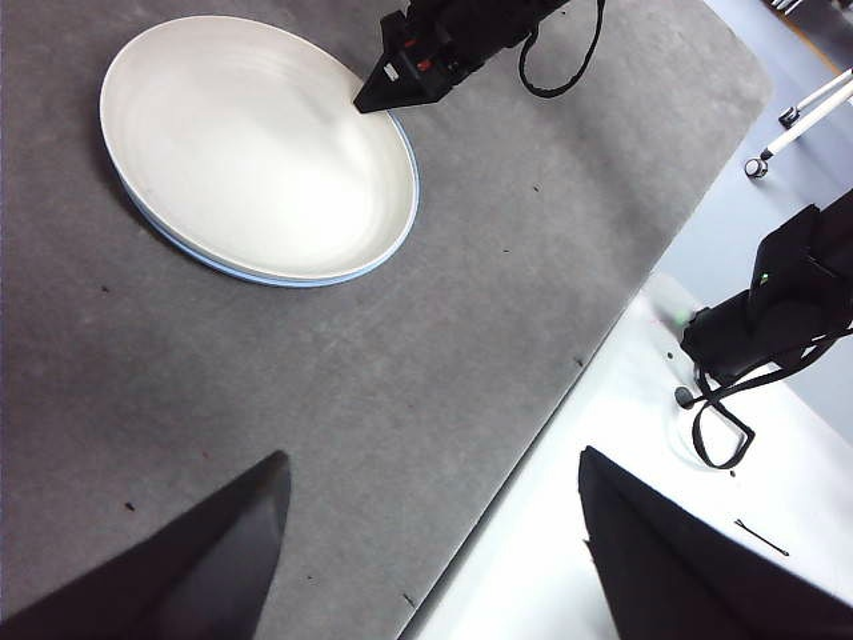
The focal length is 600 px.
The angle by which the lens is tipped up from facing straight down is 35°.
